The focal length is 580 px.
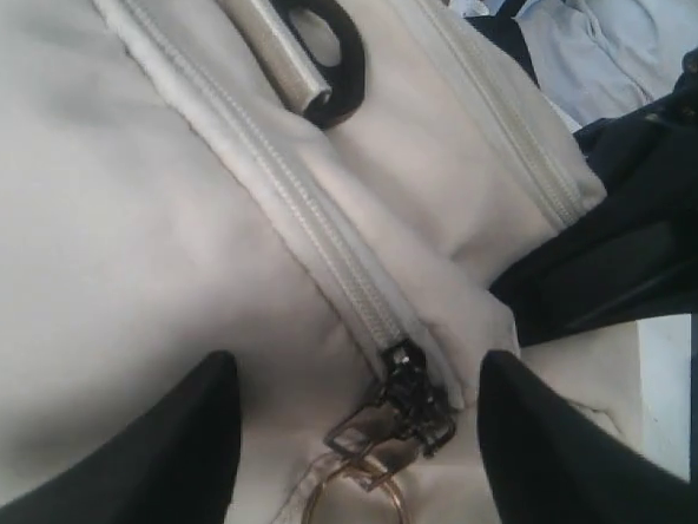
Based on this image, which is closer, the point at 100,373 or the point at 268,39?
the point at 100,373

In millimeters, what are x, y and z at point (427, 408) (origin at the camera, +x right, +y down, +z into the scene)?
(18, 34, 137)

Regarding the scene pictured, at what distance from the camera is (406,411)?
0.14 metres

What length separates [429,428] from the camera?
0.14m

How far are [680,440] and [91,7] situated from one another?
43.9 centimetres

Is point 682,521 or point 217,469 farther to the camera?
point 217,469

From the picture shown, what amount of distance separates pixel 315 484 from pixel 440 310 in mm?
52

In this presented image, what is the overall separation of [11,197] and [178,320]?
0.123 feet

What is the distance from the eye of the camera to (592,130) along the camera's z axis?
22.5 cm

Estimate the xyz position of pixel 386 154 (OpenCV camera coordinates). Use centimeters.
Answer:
(1.0, -2.9, 15.6)

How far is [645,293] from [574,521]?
10.7 cm

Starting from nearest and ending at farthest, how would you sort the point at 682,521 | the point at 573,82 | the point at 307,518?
the point at 682,521
the point at 307,518
the point at 573,82

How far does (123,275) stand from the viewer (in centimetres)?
11.2

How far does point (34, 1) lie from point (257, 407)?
9.9cm

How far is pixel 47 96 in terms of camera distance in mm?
113

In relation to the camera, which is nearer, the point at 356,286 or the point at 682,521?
the point at 682,521

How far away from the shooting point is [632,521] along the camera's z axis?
65 millimetres

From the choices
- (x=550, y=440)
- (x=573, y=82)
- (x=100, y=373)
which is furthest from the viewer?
(x=573, y=82)

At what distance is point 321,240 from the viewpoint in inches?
4.94

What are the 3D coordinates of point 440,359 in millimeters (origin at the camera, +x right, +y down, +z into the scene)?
(21, 23, 136)

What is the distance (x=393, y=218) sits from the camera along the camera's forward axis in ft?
0.45

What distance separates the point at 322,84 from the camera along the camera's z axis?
139mm
